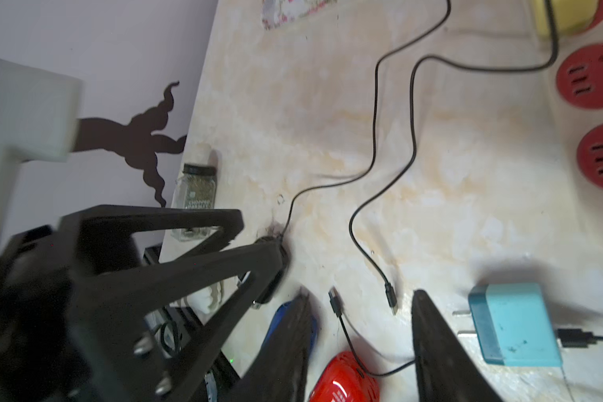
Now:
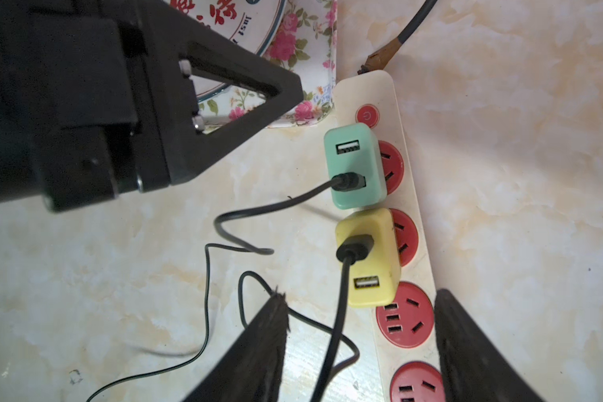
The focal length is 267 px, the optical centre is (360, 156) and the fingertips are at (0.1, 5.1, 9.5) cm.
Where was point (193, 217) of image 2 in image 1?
[358, 69]
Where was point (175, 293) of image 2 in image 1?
[346, 130]
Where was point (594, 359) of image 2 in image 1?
out of view
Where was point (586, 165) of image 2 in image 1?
out of view
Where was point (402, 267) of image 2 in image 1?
[592, 30]
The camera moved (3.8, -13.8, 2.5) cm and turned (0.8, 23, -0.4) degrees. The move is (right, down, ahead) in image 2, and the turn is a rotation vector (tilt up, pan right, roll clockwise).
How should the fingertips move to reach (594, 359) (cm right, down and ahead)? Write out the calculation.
Same point in image 1: out of view, so can't triangulate
Estimated depth ≈ 17.8 cm
Right of the camera ≈ 15.7 cm
Down from the camera ≈ 12.6 cm
From the fingertips = (right, down, depth) - fingertips = (15.7, 12.6, 17.8) - (0.1, 5.1, 9.5) = (15.6, 7.5, 8.3) cm
Is that point where the fingertips would close? no
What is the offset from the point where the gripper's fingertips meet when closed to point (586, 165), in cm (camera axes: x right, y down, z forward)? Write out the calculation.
Same point in image 1: out of view, so can't triangulate
Estimated depth ≈ 19.3 cm
Right of the camera = (x - centre x) * depth / focal length = (586 - 360) * 19.3 / 267 = 16.3 cm
Down from the camera = (y - centre y) * depth / focal length = (165 - 156) * 19.3 / 267 = 0.7 cm
From the fingertips = (right, down, depth) - fingertips = (16.3, 0.7, 19.3) - (0.1, 5.1, 9.5) = (16.2, -4.4, 9.8) cm
Is that point where the fingertips would close? no
